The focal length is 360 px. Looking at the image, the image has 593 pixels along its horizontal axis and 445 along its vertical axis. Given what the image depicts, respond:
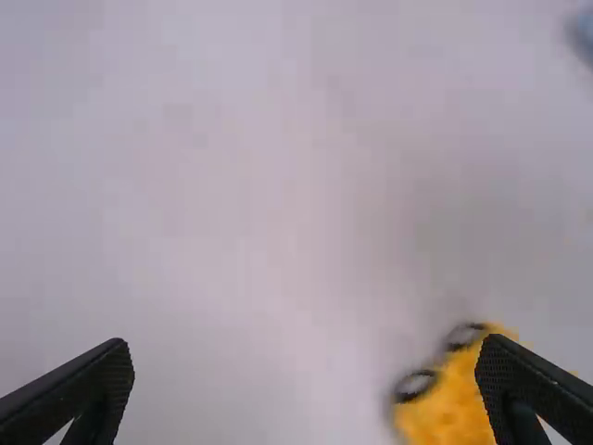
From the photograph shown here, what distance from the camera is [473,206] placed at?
0.272 m

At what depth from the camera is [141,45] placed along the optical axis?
245 mm

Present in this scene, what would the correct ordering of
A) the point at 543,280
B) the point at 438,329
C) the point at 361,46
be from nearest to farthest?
the point at 438,329 → the point at 543,280 → the point at 361,46

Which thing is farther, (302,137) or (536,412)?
(302,137)

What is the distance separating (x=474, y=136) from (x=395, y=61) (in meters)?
0.090

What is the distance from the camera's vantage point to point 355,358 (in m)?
0.215

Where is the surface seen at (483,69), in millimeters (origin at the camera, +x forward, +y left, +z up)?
(322, -161, 140)

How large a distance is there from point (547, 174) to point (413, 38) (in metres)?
0.163

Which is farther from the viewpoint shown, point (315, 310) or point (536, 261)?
point (536, 261)

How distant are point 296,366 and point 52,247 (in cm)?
14.9

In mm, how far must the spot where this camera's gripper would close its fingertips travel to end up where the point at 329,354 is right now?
125

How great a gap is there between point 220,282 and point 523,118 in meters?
0.293

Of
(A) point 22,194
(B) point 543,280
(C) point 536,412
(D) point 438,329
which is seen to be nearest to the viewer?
(C) point 536,412

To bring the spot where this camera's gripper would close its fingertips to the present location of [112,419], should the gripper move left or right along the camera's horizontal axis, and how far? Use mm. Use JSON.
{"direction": "left", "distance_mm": 46}

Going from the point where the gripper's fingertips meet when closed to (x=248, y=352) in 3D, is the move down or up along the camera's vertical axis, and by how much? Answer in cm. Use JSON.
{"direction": "down", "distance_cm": 3.6}

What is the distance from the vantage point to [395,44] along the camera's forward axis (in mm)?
306

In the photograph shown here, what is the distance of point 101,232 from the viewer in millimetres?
202

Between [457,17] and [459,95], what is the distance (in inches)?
3.61

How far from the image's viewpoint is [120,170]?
0.215m

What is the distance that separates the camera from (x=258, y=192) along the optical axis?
23.3 centimetres

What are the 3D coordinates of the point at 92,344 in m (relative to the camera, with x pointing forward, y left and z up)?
(0.184, 0.109, -0.061)

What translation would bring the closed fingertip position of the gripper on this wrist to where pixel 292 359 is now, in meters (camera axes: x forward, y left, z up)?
(0.111, 0.007, -0.042)

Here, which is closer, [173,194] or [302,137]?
[173,194]

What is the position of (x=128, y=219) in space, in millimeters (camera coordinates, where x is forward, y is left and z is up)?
(208, 102, 4)

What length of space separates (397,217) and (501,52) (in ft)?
0.703

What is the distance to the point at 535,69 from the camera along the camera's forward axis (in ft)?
1.115

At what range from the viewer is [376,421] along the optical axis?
0.207m
